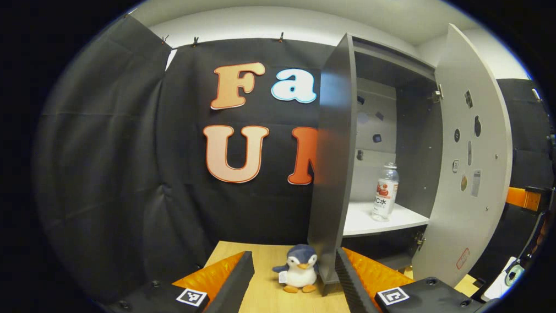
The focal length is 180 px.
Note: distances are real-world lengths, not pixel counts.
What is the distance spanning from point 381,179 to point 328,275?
14.57 inches

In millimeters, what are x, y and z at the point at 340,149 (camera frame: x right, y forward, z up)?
(165, 445, 25)

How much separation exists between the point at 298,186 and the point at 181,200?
63.4 centimetres

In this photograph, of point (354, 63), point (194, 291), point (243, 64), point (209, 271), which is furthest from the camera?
point (243, 64)

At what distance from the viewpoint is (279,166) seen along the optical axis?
83.1cm

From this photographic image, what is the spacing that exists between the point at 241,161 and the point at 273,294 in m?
0.67

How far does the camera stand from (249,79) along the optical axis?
2.804ft

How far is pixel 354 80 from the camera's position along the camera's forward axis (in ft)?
1.24

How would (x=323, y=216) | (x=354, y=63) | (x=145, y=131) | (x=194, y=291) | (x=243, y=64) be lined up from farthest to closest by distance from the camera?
(x=243, y=64) → (x=145, y=131) → (x=323, y=216) → (x=354, y=63) → (x=194, y=291)

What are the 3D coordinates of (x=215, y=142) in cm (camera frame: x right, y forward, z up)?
(-30.9, 83.2, 8.3)

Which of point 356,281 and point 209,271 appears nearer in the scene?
point 356,281

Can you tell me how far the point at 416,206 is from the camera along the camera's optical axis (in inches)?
19.42

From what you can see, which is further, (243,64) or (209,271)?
(243,64)

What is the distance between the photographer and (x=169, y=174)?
0.79 m

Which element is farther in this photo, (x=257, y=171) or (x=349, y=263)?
(x=257, y=171)

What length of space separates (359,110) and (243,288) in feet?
2.56

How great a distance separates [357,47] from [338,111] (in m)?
0.27

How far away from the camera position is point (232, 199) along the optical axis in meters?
0.84

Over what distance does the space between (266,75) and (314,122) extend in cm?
39.6

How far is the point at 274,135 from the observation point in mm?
833

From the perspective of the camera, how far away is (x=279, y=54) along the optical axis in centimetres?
88.5

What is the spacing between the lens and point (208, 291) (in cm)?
7.2

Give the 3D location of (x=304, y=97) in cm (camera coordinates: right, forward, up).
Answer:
(13.0, 86.4, 35.3)
